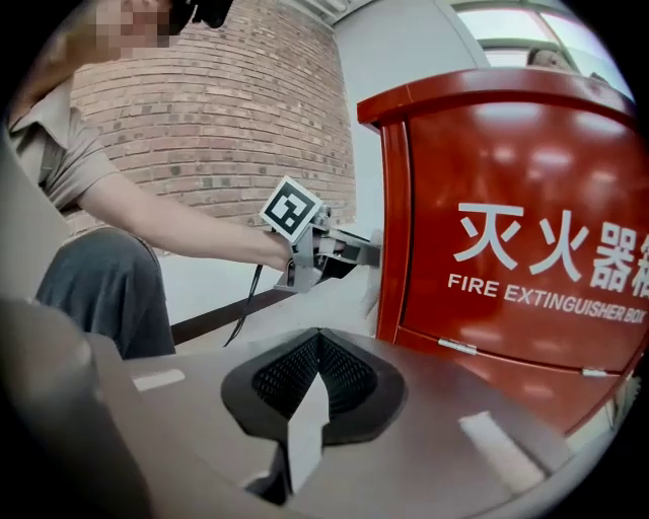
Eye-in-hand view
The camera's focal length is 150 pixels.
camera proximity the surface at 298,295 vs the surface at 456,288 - the surface at 456,288
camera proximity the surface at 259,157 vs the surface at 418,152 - the surface at 418,152
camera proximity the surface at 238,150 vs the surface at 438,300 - the surface at 438,300
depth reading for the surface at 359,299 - 30.0 inches
